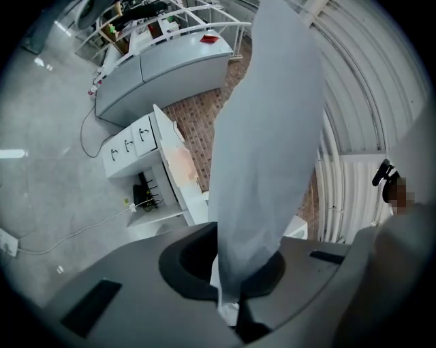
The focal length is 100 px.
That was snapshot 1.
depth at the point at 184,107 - 4.3 feet.
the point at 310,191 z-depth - 5.0 feet.
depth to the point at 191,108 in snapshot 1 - 4.3 feet.
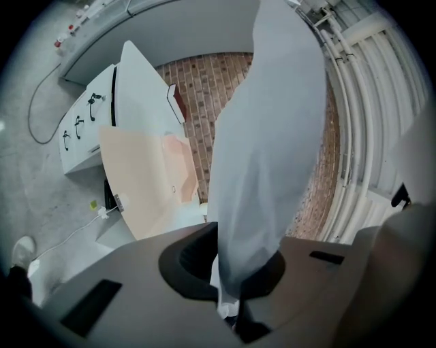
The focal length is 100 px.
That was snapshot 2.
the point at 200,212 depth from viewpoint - 3.0 feet.
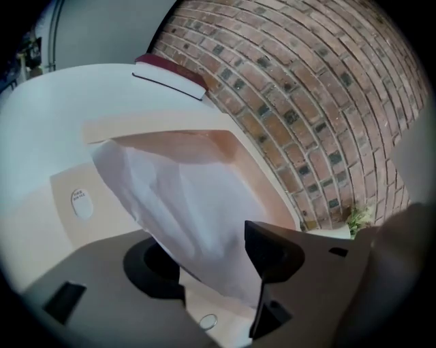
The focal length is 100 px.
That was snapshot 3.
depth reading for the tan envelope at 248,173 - 0.8 feet.
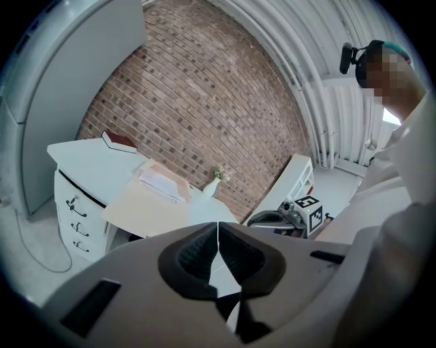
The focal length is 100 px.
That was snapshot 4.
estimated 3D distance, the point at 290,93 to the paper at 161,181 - 6.8 feet.
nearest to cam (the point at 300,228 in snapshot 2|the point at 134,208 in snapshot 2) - The point at 134,208 in snapshot 2.
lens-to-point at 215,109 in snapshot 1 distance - 4.4 feet.
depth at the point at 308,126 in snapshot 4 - 5.1 feet.
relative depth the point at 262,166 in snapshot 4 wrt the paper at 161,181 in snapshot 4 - 2.5 feet.
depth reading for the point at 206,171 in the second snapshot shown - 3.0 feet.
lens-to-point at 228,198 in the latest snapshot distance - 4.4 feet.
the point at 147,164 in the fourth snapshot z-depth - 1.8 feet.
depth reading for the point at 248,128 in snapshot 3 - 1.2 feet.
